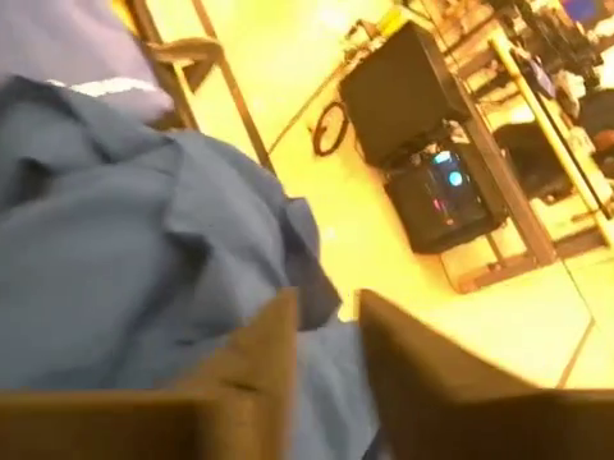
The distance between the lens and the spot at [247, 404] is 4.3 centimetres.
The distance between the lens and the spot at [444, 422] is 6.2 centimetres.
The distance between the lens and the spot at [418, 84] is 228.3 centimetres.
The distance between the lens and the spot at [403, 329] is 8.1 centimetres.
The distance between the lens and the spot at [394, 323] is 8.3 centimetres.
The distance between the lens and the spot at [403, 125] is 232.7 centimetres.
